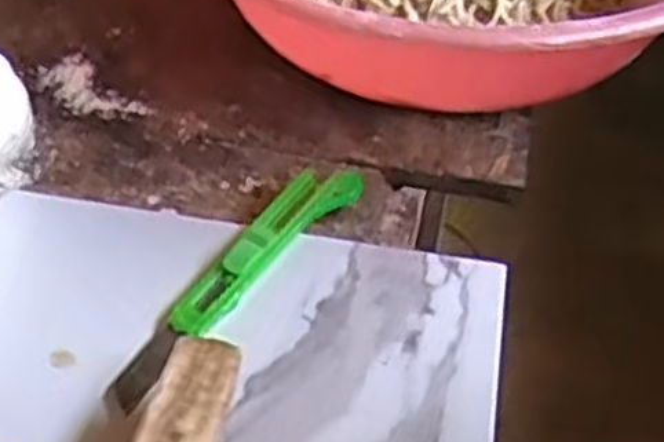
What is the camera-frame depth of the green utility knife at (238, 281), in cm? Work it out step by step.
Edge pixels: (108, 398), (352, 169)
True size across the view ~ 18.0 cm
Size in pixels = sqrt((352 - 108)**2 + (398 - 169)**2) = 335 px
Focal length ~ 1000 px
Depth = focal length * true size / size in pixels = 1000 * 18.0 / 335 = 53.7 cm
